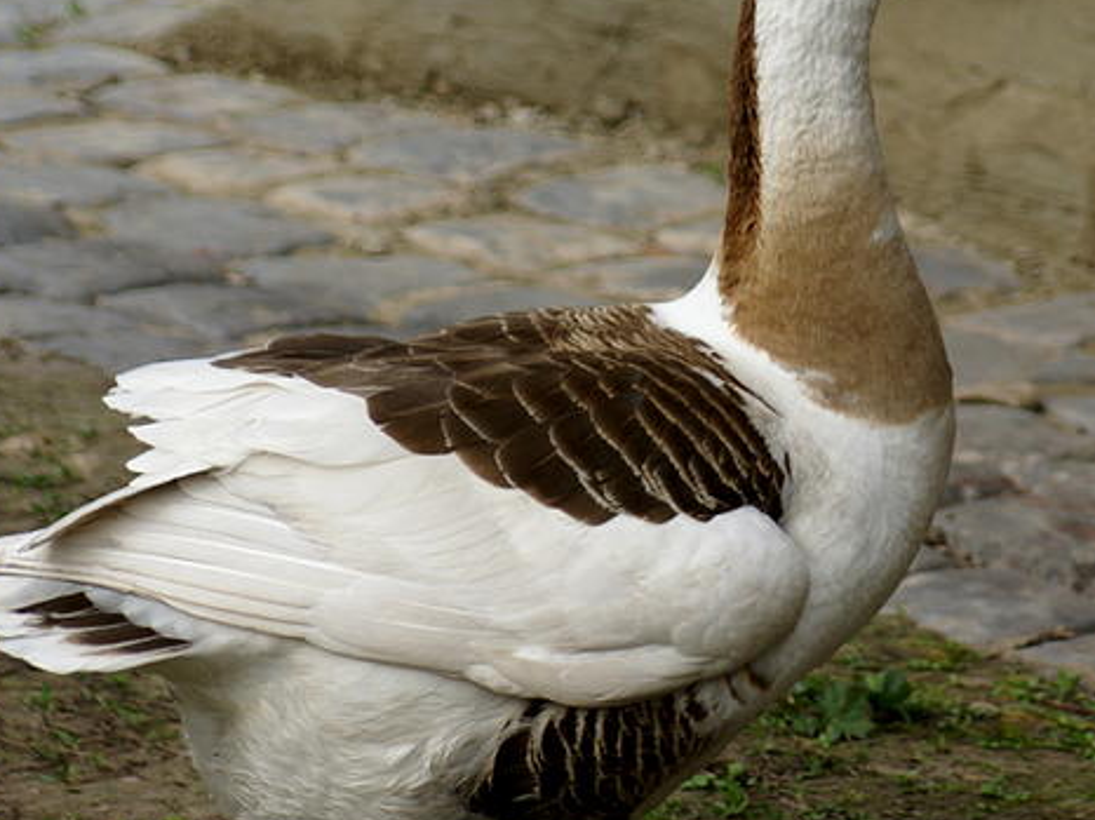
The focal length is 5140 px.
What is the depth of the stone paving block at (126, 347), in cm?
1103.9
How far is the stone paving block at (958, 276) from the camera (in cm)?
1258.6
